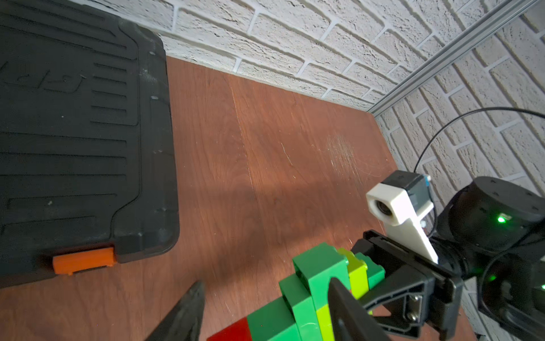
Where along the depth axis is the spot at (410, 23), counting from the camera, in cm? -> 47.3 cm
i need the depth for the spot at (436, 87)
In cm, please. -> 61.4 cm
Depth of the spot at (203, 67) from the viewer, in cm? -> 39.1 cm
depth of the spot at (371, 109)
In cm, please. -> 75.2 cm
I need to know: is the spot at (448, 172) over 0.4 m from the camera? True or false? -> True
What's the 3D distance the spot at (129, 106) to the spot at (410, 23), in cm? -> 63.6 cm
